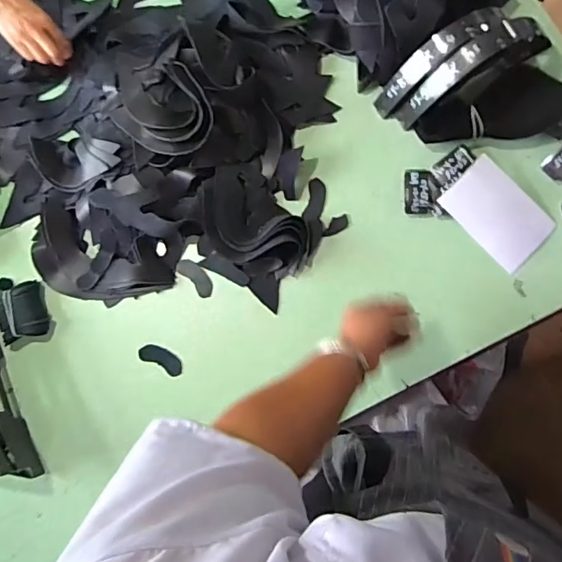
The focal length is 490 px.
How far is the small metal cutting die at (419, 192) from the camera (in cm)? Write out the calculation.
Edges: (419, 169), (419, 216)
Real span ≈ 7.1 cm
Span in pixels = 216 - 169 = 47 px
Depth = focal length * real span / span in pixels = 490 * 7.1 / 47 = 74.0 cm
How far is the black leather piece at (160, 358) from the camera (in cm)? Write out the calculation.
Edges: (139, 349), (182, 372)
Real span ≈ 7.8 cm
Span in pixels = sqrt((182 - 139)^2 + (372 - 349)^2) = 49 px
Depth = focal length * real span / span in pixels = 490 * 7.8 / 49 = 78.0 cm
